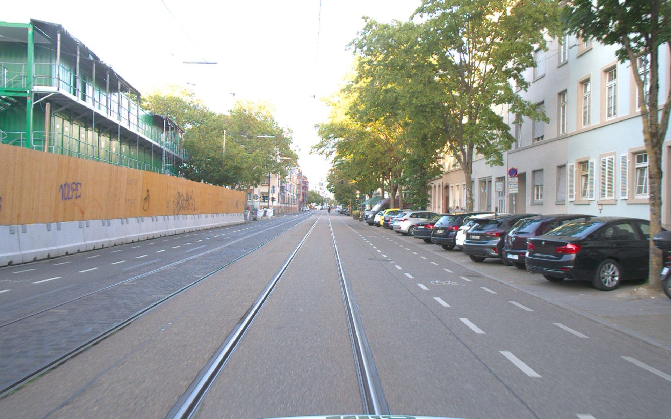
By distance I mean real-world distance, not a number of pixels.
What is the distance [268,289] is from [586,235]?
675 centimetres

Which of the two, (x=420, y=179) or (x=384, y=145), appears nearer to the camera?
(x=420, y=179)

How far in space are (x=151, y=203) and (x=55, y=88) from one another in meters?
7.00

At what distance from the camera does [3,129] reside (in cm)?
2636

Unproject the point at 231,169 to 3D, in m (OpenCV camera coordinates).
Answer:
(-12.21, -3.85, 62.97)

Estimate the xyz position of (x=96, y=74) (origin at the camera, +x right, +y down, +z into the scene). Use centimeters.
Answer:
(-1424, -735, 3292)

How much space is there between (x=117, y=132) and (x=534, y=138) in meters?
25.6

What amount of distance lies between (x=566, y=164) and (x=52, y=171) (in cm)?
2090

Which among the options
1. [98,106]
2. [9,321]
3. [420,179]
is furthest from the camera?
[420,179]

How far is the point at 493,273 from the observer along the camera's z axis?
1500 centimetres

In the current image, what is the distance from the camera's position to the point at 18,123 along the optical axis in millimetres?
26413

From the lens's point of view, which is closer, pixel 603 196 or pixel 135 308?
pixel 135 308

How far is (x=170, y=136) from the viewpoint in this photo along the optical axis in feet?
168

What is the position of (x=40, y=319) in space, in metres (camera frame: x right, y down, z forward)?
(-4.12, 1.48, 7.74)

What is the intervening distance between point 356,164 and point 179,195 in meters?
29.8

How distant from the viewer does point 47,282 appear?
38.3 ft

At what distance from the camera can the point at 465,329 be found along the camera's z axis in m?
7.64

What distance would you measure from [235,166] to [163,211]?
3398cm

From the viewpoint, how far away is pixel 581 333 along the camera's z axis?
25.1 feet

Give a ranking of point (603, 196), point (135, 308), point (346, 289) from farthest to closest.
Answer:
point (603, 196)
point (346, 289)
point (135, 308)

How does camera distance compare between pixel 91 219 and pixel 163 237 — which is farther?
pixel 163 237

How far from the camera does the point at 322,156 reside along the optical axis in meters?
48.1

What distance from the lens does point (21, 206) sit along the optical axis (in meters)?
15.4
